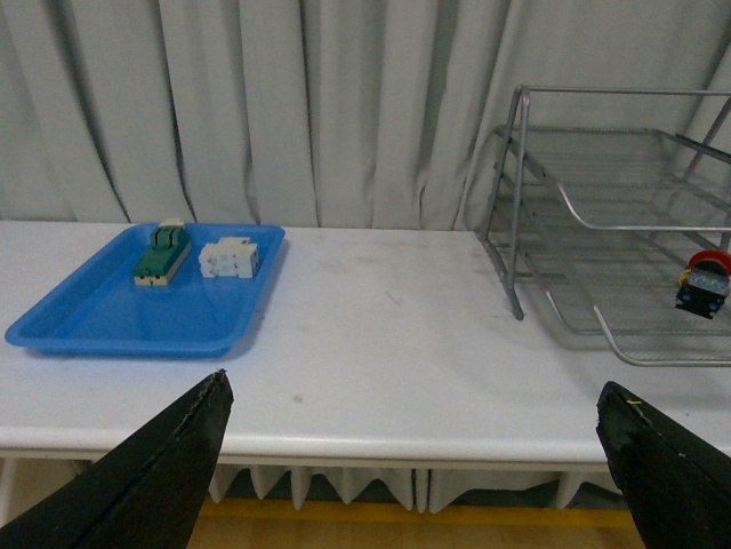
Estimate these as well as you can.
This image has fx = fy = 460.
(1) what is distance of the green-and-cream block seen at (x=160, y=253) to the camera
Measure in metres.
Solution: It's about 0.660 m away.
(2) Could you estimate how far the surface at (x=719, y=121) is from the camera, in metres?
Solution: 0.630 m or so.
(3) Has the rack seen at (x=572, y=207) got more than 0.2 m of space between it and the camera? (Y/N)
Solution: Y
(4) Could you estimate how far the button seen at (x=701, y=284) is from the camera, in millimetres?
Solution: Depth: 427 mm.
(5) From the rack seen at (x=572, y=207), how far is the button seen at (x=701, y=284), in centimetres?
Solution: approx 13.7 cm
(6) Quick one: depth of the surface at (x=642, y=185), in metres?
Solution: Approximately 0.687 m.
